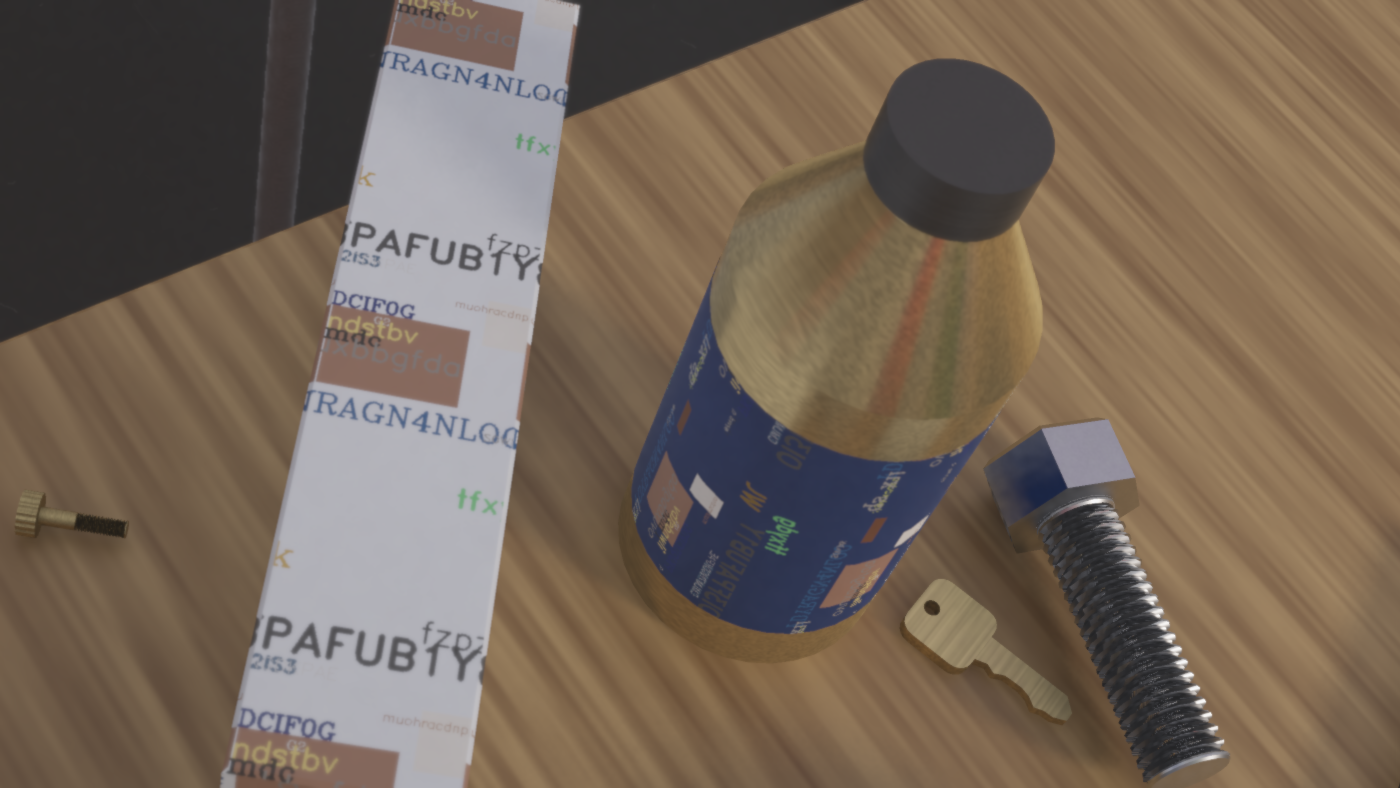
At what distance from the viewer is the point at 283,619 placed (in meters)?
0.299

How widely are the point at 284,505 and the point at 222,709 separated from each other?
89mm

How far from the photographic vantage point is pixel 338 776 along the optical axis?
0.943ft

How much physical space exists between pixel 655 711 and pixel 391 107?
0.140 meters

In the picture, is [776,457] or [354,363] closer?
[354,363]

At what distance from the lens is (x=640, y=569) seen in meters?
0.415

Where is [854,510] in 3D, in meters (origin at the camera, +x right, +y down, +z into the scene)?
(0.030, 0.022, 0.362)

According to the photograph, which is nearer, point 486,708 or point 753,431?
point 753,431

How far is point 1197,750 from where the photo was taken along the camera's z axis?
0.406m

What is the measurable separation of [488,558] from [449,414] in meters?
0.029

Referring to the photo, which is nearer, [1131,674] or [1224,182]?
[1131,674]

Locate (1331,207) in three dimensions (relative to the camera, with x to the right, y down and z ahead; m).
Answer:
(0.183, -0.054, 0.544)

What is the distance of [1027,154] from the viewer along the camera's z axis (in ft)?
1.038

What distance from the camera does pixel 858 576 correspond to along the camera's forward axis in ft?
1.278

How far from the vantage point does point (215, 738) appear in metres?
0.378

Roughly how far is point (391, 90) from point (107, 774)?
14.5cm

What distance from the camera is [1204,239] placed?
0.524 meters

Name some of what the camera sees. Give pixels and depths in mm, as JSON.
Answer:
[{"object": "key", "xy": [975, 645], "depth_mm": 429}, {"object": "bolt", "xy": [60, 518], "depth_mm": 390}]
